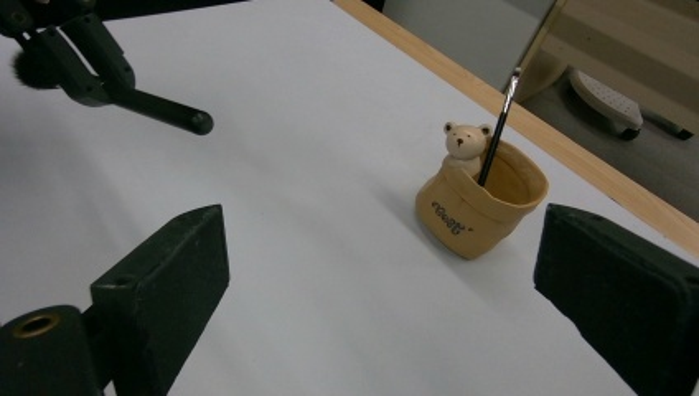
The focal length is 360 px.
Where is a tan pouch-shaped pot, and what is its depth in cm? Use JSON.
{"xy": [469, 213], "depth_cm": 27.0}
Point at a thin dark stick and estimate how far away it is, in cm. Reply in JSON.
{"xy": [510, 93], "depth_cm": 28.5}
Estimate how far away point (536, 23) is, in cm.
129.4
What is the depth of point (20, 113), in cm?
32.7
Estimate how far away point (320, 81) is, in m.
0.440
